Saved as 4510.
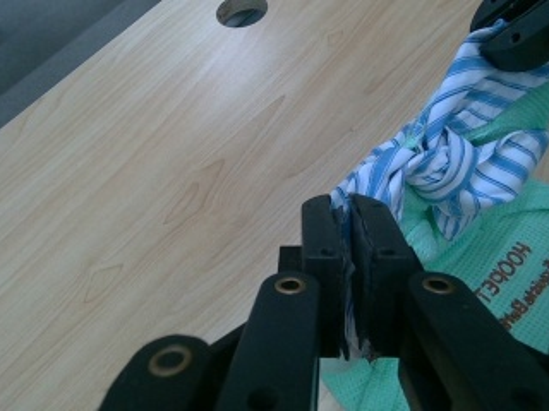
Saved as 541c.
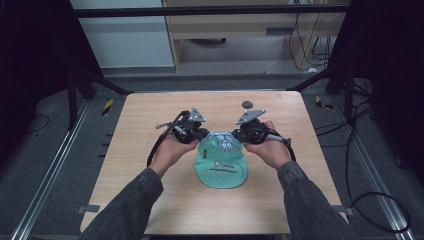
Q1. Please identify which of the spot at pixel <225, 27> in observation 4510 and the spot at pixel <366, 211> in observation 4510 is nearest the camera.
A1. The spot at pixel <366, 211> in observation 4510.

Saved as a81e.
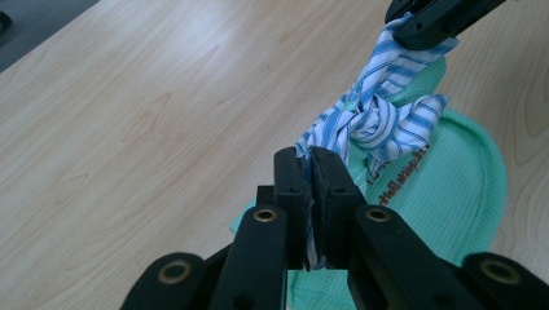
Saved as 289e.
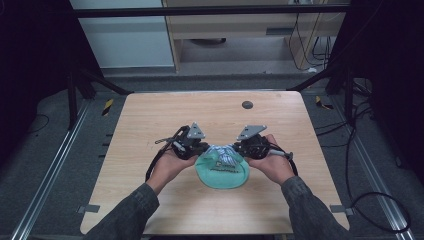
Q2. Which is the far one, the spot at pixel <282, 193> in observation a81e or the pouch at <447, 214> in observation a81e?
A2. The pouch at <447, 214> in observation a81e.

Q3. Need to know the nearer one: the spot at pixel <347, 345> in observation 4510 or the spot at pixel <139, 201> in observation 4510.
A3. The spot at pixel <347, 345> in observation 4510.

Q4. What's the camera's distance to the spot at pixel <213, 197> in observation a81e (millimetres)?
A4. 213 mm.

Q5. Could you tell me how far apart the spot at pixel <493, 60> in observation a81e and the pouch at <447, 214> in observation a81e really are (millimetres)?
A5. 153 mm.

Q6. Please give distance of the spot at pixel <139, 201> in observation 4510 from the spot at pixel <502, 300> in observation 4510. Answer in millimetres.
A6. 240 mm.

